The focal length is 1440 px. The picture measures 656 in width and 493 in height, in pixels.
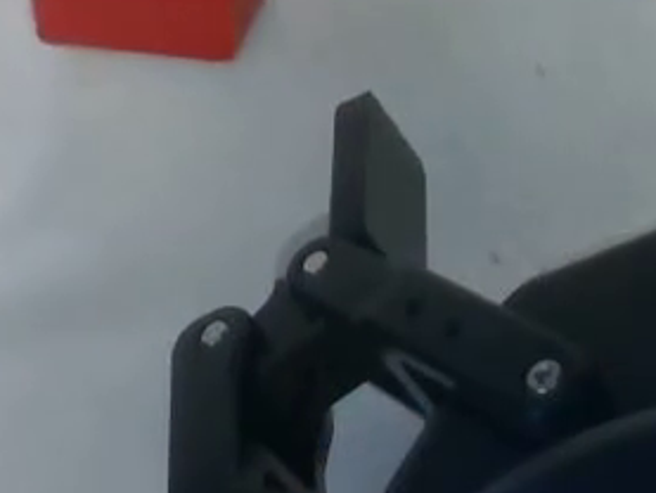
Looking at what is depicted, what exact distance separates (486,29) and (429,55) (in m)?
0.02

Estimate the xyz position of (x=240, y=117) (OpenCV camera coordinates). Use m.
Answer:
(-0.026, -0.038, 0.424)

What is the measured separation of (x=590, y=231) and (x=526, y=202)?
2.2cm

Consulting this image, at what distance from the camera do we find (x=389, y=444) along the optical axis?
1.633 feet

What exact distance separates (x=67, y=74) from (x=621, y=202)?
6.54 inches

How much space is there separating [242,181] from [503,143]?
3.18 inches

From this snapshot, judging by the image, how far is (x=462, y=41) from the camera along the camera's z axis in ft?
1.30

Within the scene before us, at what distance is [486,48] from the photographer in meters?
0.40

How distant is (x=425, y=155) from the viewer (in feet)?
1.38

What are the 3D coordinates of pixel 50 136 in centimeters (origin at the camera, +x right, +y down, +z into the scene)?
(-8.3, -3.3, 44.0)

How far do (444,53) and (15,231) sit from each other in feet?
0.51

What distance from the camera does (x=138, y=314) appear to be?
1.572 feet

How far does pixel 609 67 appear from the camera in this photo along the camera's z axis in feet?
1.29

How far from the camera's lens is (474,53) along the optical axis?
397 millimetres

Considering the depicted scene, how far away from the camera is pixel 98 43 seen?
1.172 feet

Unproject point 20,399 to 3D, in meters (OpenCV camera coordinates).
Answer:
(-0.106, 0.053, 0.514)

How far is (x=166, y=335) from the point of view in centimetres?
48.3
